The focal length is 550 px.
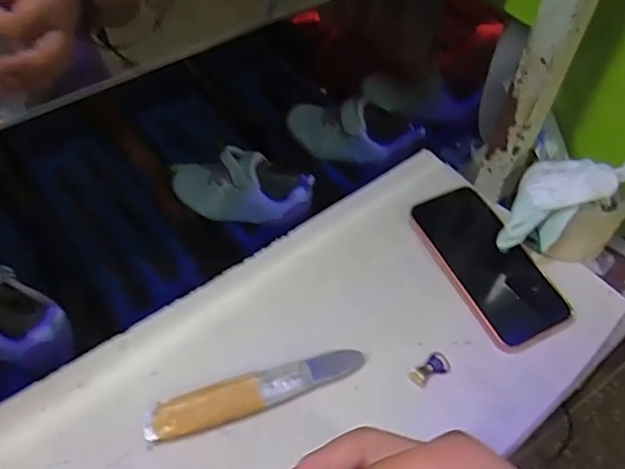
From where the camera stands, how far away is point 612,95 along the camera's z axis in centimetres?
48.0

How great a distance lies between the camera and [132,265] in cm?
58.4

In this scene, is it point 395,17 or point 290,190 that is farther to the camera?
point 395,17

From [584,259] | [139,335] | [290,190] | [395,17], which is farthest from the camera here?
[395,17]

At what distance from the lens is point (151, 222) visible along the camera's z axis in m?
0.630

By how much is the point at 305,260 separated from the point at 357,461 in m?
0.245

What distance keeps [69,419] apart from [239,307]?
14.9 cm

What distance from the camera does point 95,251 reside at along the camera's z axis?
0.586 meters

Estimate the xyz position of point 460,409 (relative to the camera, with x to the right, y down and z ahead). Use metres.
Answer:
(0.117, 0.138, 0.436)

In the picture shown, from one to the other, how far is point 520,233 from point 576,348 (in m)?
0.109

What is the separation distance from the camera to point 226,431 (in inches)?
16.73

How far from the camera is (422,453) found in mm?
258

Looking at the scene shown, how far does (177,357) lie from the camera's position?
452mm

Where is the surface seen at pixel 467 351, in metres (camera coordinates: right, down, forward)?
(0.131, 0.099, 0.460)

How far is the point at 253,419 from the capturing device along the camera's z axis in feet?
1.412

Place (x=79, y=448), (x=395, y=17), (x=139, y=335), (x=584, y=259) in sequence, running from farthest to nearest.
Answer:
1. (x=395, y=17)
2. (x=584, y=259)
3. (x=139, y=335)
4. (x=79, y=448)

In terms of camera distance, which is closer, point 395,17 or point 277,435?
point 277,435

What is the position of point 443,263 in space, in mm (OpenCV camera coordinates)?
(120, 26, 500)

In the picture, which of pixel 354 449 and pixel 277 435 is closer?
pixel 354 449

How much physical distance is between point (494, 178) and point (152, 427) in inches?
14.73

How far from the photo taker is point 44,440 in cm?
41.9

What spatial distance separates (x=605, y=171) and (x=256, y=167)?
33.4 cm

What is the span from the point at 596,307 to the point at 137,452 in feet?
1.307
